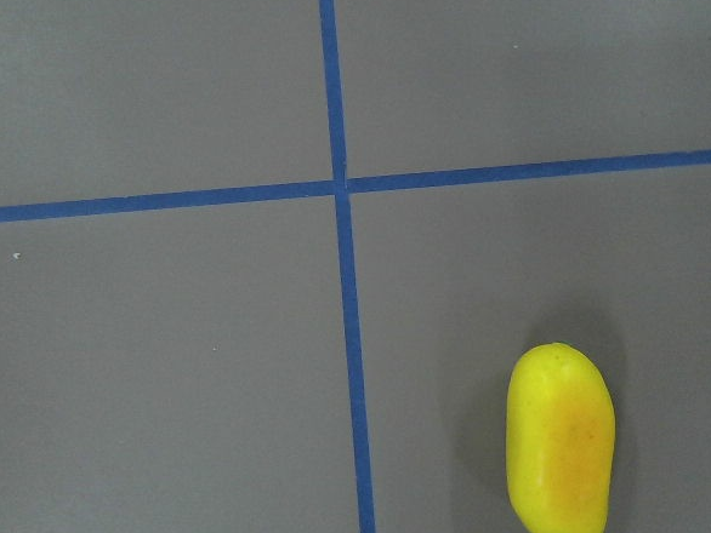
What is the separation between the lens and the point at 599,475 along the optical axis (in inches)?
10.15

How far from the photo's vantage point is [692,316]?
29.7 centimetres

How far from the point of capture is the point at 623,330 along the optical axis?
0.963ft

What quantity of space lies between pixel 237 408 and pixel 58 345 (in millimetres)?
94

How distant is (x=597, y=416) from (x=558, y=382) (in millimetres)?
24

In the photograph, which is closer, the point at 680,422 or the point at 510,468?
the point at 510,468

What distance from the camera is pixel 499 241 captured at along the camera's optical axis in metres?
0.29

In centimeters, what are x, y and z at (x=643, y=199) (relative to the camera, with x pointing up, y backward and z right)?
(3.6, -29.8, 15.4)

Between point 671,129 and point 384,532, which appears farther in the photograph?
point 671,129

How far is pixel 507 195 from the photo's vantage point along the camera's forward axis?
0.29 metres

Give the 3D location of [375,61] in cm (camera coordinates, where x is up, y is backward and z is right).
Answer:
(10.7, -29.3, 1.0)

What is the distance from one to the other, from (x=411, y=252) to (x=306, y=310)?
0.200 feet

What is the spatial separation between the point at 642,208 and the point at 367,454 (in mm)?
194

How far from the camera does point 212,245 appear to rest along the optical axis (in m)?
0.28

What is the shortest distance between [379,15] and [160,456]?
0.25 metres

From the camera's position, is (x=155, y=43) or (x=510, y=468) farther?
(x=155, y=43)

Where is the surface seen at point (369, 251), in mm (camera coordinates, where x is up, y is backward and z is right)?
(8, -287, 7)

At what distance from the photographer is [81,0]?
0.29 metres

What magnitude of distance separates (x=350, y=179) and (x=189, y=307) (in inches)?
4.06

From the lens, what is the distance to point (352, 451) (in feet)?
0.93

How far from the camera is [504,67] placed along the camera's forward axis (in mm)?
296
